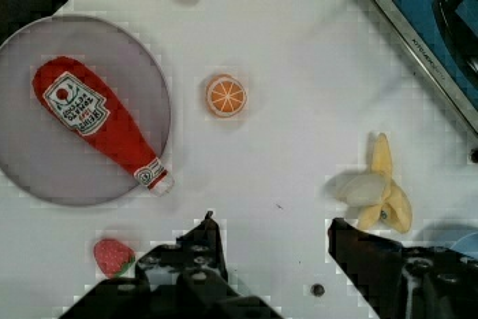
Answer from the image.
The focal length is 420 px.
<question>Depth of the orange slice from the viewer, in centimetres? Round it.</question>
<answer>~54 cm</answer>
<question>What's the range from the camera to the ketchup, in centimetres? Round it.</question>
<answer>~49 cm</answer>
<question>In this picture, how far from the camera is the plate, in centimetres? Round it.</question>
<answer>~54 cm</answer>
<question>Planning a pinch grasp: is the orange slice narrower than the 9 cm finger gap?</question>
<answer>Yes</answer>
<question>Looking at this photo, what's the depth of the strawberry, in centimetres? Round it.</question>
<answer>~54 cm</answer>
